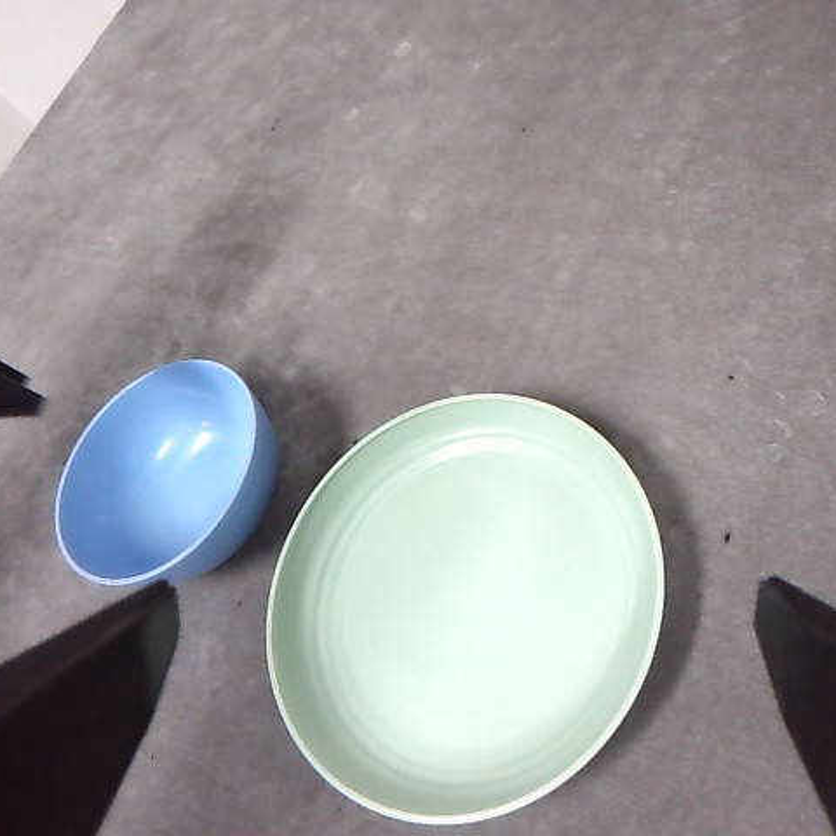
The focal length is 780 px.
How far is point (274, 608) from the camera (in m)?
0.389
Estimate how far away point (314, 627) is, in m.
0.402
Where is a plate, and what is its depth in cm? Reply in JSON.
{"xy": [465, 600], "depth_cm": 38.4}
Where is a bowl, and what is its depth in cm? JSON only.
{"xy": [168, 478], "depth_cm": 48.8}
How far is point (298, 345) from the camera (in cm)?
51.5
